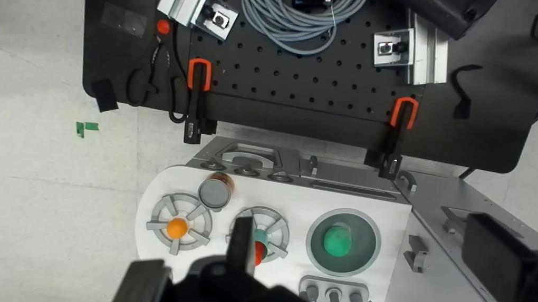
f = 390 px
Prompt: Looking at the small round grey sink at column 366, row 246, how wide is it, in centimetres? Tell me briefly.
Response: 16.2 cm wide.

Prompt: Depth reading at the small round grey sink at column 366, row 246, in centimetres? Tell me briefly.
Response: Approximately 84.9 cm.

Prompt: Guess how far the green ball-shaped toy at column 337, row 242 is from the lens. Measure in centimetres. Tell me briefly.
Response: Depth: 84.7 cm.

